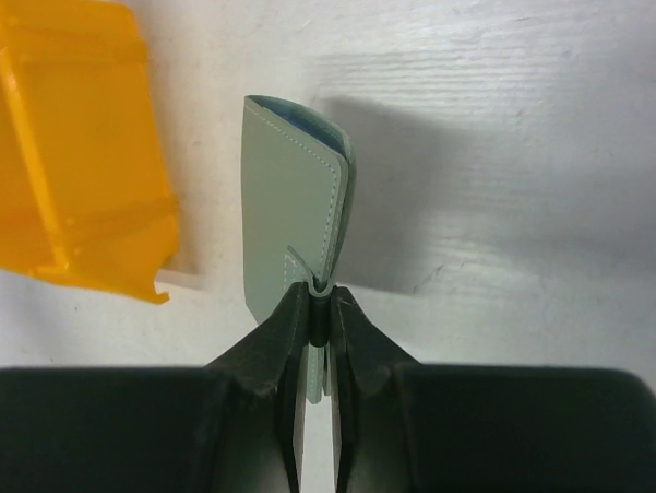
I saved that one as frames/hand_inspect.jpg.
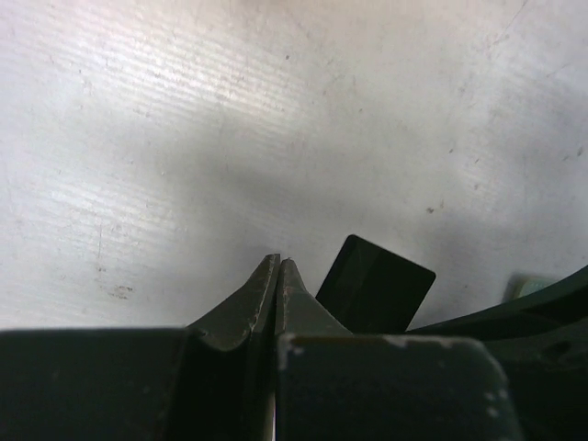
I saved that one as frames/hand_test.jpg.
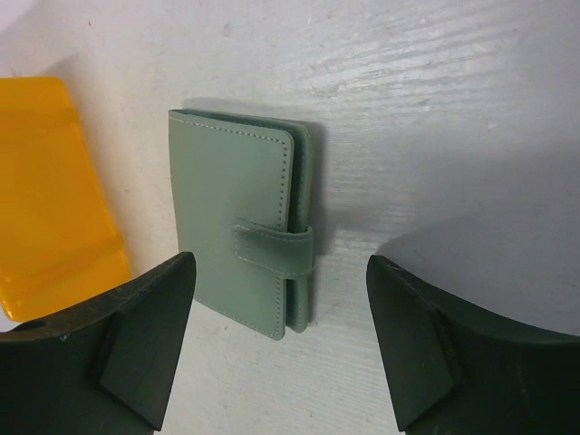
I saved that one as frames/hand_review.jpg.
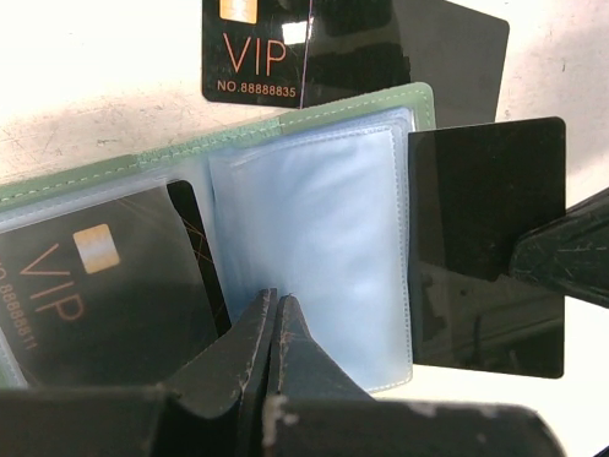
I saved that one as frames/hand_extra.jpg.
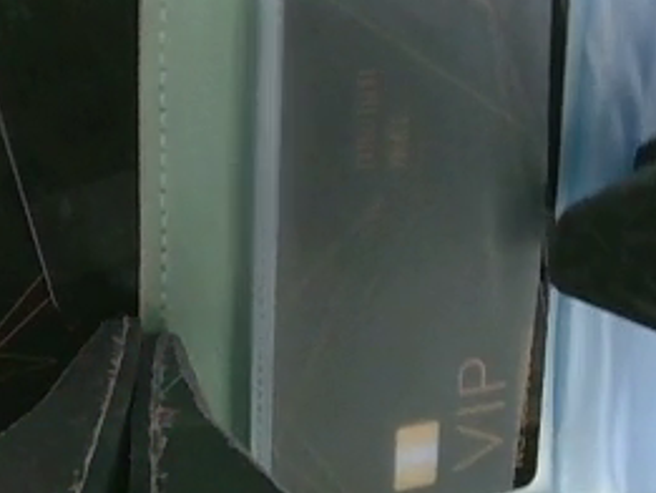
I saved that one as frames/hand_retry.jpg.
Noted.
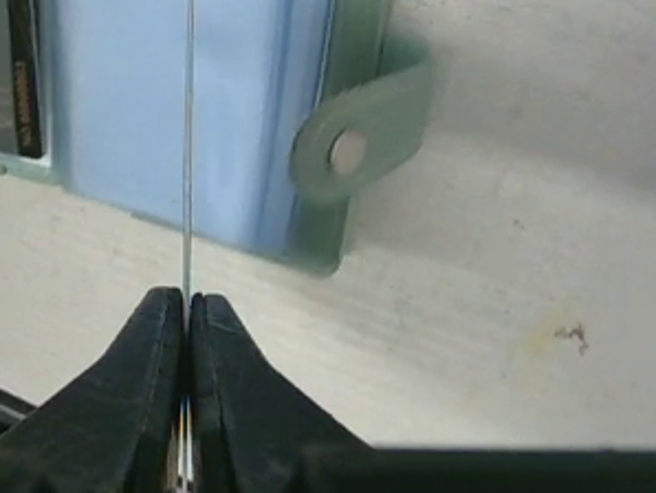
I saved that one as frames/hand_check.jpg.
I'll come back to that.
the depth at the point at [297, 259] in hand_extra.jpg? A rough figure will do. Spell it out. fifteen centimetres
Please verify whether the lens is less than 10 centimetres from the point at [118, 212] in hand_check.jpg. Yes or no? no
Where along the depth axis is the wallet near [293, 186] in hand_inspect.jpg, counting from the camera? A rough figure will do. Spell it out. fourteen centimetres
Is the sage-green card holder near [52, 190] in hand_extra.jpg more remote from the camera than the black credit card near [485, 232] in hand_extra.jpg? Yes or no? no
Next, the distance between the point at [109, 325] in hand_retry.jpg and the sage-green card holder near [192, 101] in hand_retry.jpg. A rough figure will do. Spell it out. four centimetres
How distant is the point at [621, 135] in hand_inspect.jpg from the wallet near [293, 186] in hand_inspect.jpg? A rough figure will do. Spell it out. twelve centimetres
